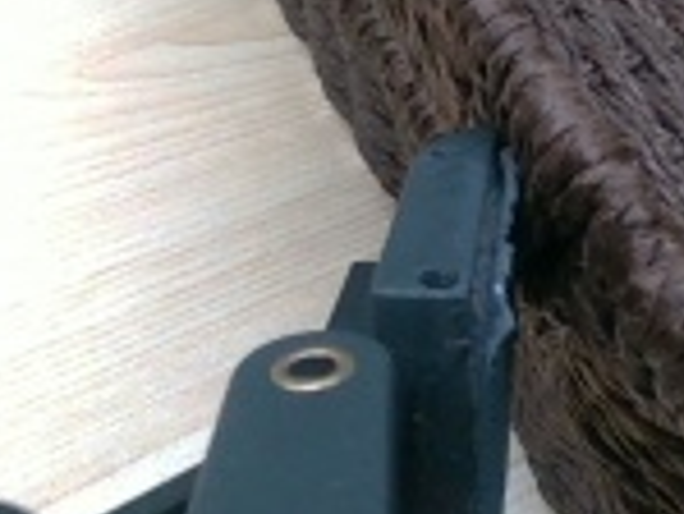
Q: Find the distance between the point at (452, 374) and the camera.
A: 7.5 centimeters
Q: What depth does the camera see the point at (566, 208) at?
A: 8.9 centimeters
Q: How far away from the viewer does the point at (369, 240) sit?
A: 22.4 centimeters
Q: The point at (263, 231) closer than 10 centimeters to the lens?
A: no
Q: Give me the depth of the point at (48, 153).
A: 25.1 centimeters
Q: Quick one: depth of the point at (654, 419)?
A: 8.6 centimeters
